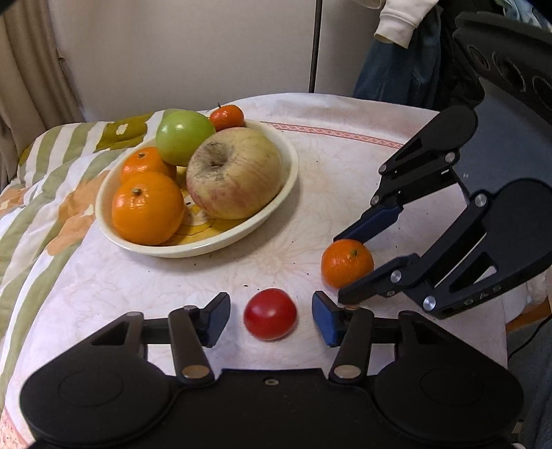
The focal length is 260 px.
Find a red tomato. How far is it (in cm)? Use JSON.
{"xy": [269, 314], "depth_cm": 14.4}
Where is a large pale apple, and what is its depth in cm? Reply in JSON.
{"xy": [234, 172], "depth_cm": 16.3}
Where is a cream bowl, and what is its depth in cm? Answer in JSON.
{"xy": [276, 204], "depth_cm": 18.4}
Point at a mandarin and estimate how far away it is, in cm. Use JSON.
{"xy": [347, 263], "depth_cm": 15.8}
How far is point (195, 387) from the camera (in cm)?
5.3
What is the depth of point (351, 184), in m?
0.25
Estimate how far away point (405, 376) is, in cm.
5.1
